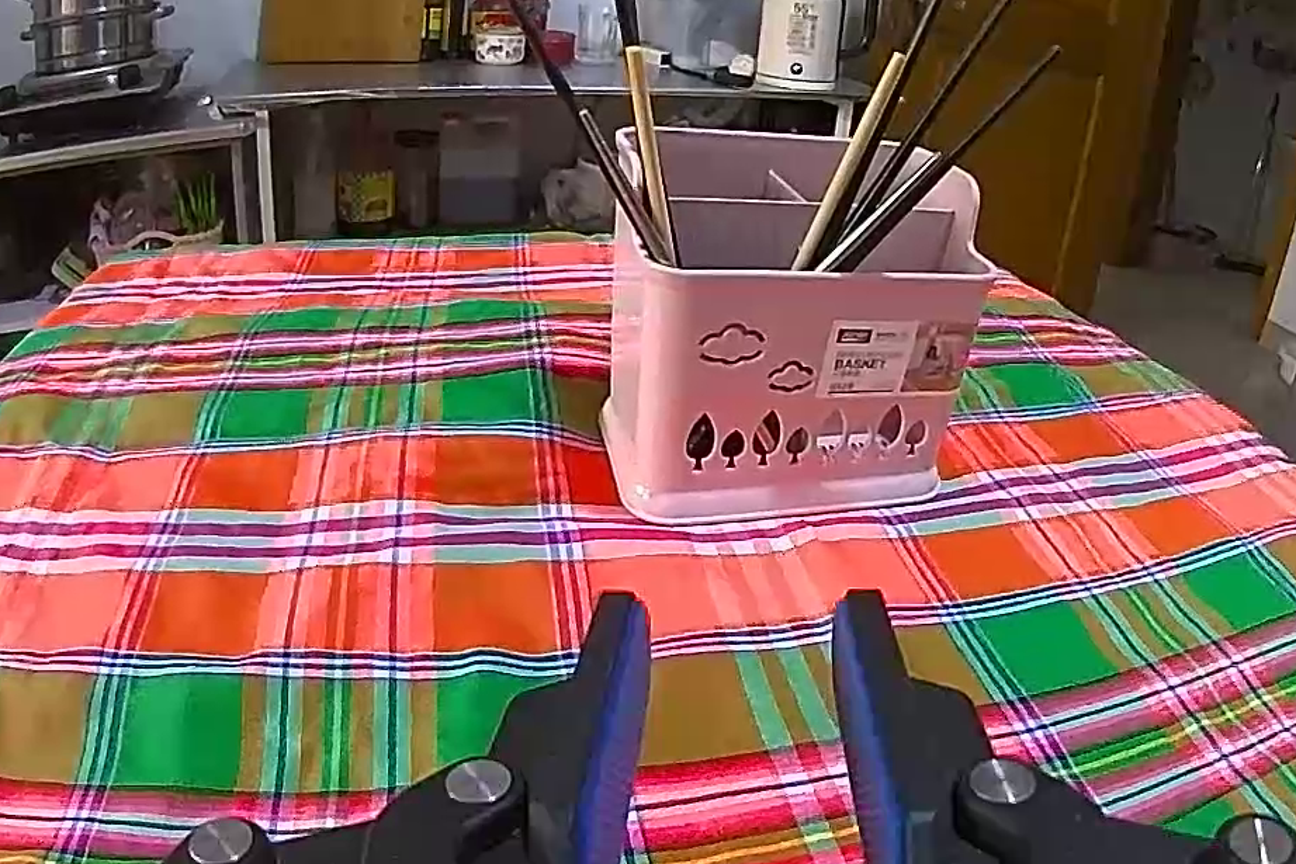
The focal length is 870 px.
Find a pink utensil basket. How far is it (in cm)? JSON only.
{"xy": [761, 389], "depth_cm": 34.0}
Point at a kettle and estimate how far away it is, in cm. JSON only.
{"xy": [808, 41], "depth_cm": 142.6}
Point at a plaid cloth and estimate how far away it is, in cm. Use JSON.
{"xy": [253, 541], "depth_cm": 29.4}
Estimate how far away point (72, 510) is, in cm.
28.3
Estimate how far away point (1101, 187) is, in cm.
206.3
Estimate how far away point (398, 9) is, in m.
1.431
